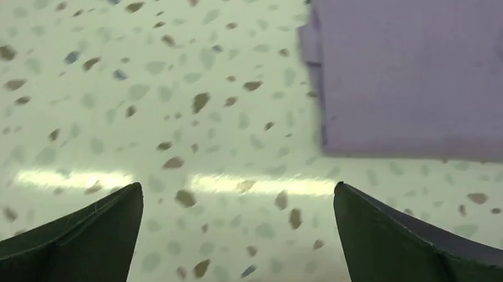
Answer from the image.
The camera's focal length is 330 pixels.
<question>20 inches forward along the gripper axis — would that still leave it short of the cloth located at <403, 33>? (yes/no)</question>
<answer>No.</answer>
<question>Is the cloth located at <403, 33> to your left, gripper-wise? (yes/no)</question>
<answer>No.</answer>
